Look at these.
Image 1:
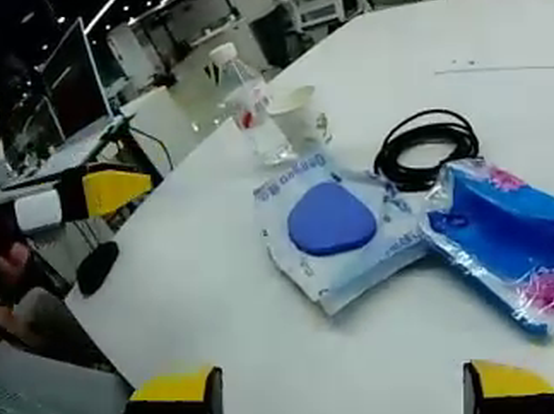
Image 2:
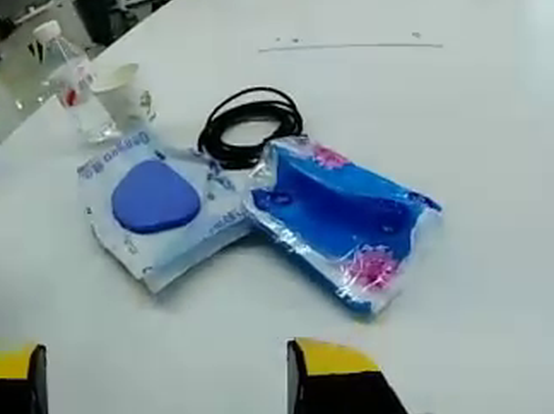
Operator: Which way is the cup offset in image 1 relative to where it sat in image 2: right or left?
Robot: Right.
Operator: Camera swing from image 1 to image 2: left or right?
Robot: Right.
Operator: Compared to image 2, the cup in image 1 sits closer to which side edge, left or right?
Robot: Right.
